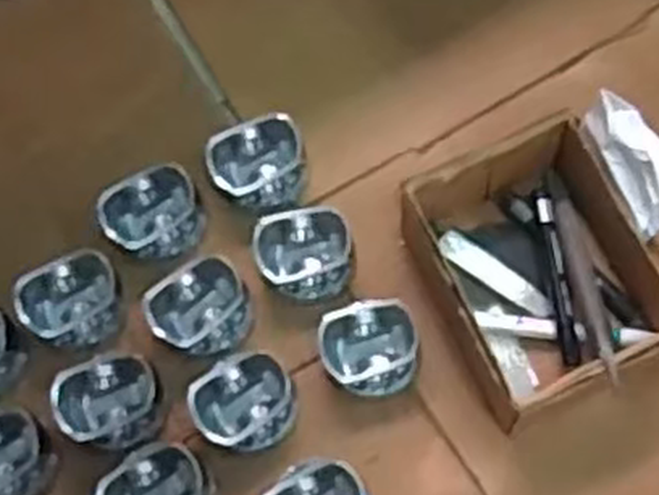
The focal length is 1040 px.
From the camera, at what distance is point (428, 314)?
842mm

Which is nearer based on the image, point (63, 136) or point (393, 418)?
point (393, 418)

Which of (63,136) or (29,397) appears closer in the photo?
(29,397)

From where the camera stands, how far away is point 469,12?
3.077 feet

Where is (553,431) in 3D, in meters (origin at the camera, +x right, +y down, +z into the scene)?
(0.179, 0.147, 0.820)

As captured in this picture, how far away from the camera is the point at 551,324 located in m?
0.799

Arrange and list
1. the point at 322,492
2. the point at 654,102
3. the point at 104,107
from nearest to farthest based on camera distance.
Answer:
the point at 322,492 < the point at 654,102 < the point at 104,107

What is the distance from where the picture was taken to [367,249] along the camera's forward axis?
868mm

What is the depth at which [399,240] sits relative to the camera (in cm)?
85.7

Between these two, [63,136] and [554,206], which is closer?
[554,206]

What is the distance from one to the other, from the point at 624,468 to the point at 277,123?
39.9cm

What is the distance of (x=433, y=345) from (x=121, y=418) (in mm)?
249

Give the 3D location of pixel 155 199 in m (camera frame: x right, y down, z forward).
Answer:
(-0.141, -0.039, 0.867)

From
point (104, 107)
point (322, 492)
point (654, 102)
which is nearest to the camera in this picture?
point (322, 492)

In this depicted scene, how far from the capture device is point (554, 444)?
818mm

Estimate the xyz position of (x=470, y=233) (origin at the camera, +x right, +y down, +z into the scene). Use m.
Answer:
(0.117, -0.011, 0.853)

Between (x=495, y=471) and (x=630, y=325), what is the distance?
155 mm

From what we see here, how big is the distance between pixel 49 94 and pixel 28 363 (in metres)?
0.264

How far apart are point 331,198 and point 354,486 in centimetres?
23.8

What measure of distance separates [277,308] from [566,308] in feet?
0.760

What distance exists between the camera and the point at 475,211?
86.0 centimetres

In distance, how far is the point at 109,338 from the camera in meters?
0.849

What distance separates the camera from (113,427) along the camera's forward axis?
2.650ft
